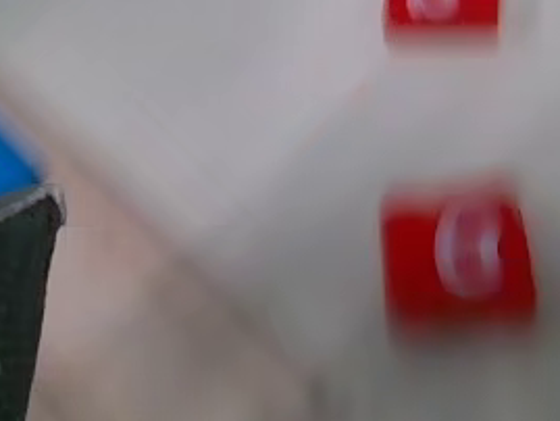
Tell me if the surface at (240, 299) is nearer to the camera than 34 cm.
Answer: Yes
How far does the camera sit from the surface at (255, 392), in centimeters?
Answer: 17.2 cm
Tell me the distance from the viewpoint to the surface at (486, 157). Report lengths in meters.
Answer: 0.191 m
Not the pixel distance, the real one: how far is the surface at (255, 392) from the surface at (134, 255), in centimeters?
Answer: 4.9 cm
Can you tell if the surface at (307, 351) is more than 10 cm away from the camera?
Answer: Yes
